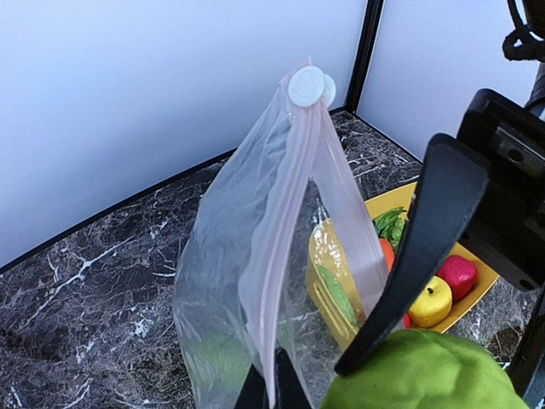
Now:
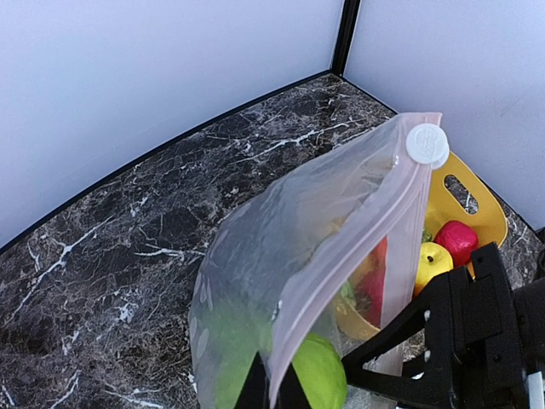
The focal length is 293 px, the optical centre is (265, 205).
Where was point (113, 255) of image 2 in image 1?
[132, 273]
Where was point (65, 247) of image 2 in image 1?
[85, 262]
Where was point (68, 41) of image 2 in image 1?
[101, 68]
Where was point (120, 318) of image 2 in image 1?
[135, 332]
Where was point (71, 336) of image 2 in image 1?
[86, 346]
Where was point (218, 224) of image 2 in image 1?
hidden
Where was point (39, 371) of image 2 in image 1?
[51, 376]
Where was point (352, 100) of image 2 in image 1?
[364, 138]
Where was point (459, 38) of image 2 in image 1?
[466, 79]
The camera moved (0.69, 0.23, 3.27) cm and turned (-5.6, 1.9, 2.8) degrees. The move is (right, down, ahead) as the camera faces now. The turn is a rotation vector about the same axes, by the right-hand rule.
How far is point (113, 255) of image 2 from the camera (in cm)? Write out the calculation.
Same point in image 1: (132, 273)
Lens distortion: too large to triangulate
Depth by eye ≈ 41.2 cm
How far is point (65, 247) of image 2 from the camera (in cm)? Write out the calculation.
Same point in image 1: (85, 262)
Lens distortion: too large to triangulate
Depth by eye ≈ 41.2 cm
